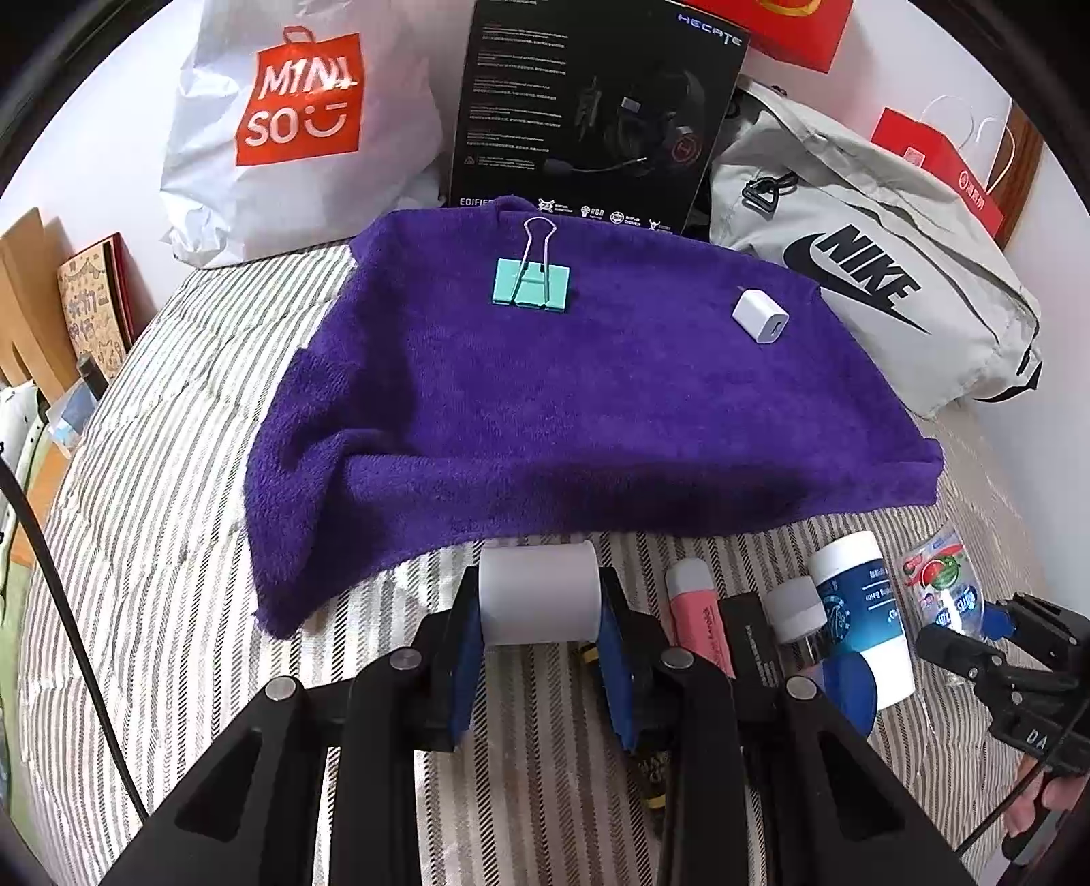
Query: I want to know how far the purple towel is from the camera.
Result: I'd estimate 17.2 cm.
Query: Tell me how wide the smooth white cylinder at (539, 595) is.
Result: About 3.1 cm, judging by the image.
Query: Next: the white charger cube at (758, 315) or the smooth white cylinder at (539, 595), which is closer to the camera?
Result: It looks like the smooth white cylinder is nearer.
